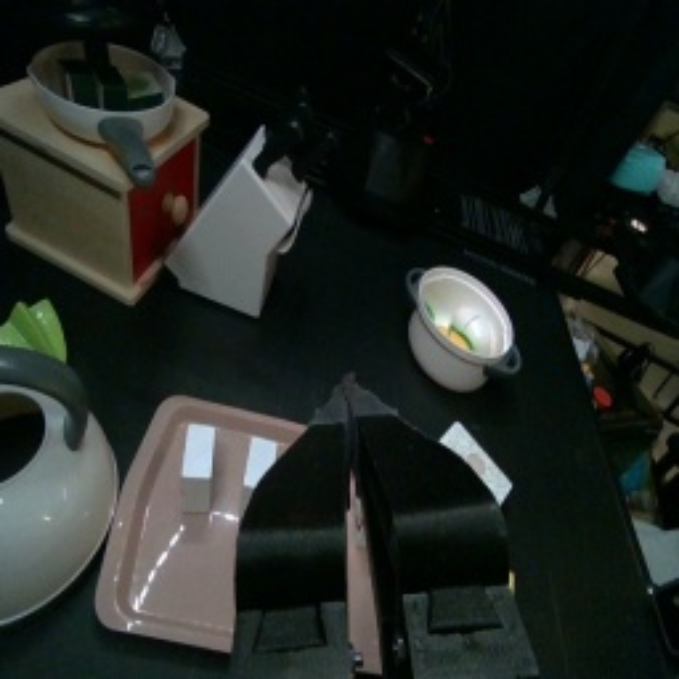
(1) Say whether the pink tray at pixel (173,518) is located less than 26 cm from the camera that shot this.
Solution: no
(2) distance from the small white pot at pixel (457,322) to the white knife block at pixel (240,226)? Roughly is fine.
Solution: Roughly 32 cm in a straight line.
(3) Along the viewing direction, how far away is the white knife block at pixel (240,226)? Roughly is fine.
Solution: 46 cm from the camera.
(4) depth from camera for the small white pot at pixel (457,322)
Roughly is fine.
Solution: 59 cm or so.
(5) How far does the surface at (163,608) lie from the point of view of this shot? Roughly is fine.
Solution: Approximately 31 cm.
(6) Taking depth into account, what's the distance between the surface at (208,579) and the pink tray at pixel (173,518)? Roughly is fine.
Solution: 5 cm or so.
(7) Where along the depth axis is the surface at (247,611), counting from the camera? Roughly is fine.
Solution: About 7 cm from the camera.
